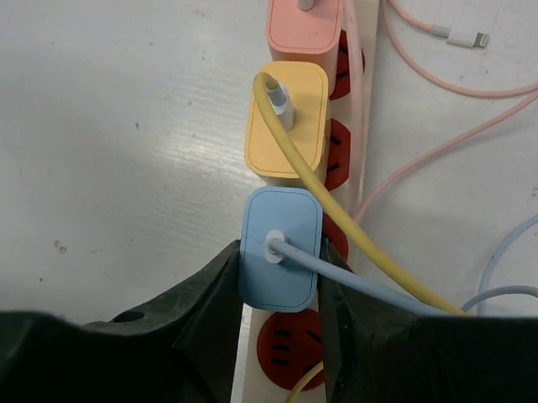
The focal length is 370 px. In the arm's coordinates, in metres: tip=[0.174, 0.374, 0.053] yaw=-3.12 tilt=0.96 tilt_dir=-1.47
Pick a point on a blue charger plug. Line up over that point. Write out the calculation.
Blue charger plug: pixel (275, 286)
Spot straight below the gripper: (281, 251)
Error right in the picture ~ 0.002 m
Error up in the picture ~ -0.011 m
Picture right, in the arm's axes = (cos(yaw), sin(yaw)) = (cos(-3.12), sin(-3.12)) = (-1.000, -0.022)
Picture up, in the arm's axes = (-sin(yaw), cos(yaw)) = (0.022, -1.000)
Move = error right * picture right + error up * picture up = 0.002 * (-1.000, -0.022) + (-0.011) * (0.022, -1.000) = (-0.002, 0.011) m
Target = tip + move = (0.174, 0.374) + (-0.002, 0.011) = (0.172, 0.385) m
Length of the move = sqrt((-0.002)**2 + 0.011**2) = 0.011 m
Lined up to begin with (within 0.02 m)? 0.011 < 0.02, so yes
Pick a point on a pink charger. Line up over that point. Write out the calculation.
Pink charger: pixel (304, 11)
Spot straight below the gripper: (281, 251)
Error right in the picture ~ 0.012 m
Error up in the picture ~ 0.087 m
Picture right, in the arm's axes = (cos(yaw), sin(yaw)) = (cos(-3.12), sin(-3.12)) = (-1.000, -0.022)
Picture up, in the arm's axes = (-sin(yaw), cos(yaw)) = (0.022, -1.000)
Move = error right * picture right + error up * picture up = 0.012 * (-1.000, -0.022) + 0.087 * (0.022, -1.000) = (-0.010, -0.087) m
Target = tip + move = (0.174, 0.374) + (-0.010, -0.087) = (0.164, 0.287) m
Length of the move = sqrt((-0.010)**2 + (-0.087)**2) = 0.088 m
Lined up to begin with (within 0.02 m)? 0.088 >= 0.02, so no
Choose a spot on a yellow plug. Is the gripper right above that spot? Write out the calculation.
Yellow plug: pixel (304, 79)
Spot straight below the gripper: (281, 251)
Error right in the picture ~ 0.012 m
Error up in the picture ~ 0.061 m
Picture right, in the arm's axes = (cos(yaw), sin(yaw)) = (cos(-3.12), sin(-3.12)) = (-1.000, -0.022)
Picture up, in the arm's axes = (-sin(yaw), cos(yaw)) = (0.022, -1.000)
Move = error right * picture right + error up * picture up = 0.012 * (-1.000, -0.022) + 0.061 * (0.022, -1.000) = (-0.011, -0.061) m
Target = tip + move = (0.174, 0.374) + (-0.011, -0.061) = (0.163, 0.313) m
Length of the move = sqrt((-0.011)**2 + (-0.061)**2) = 0.062 m
Lined up (within 0.02 m)? 0.062 >= 0.02, so no
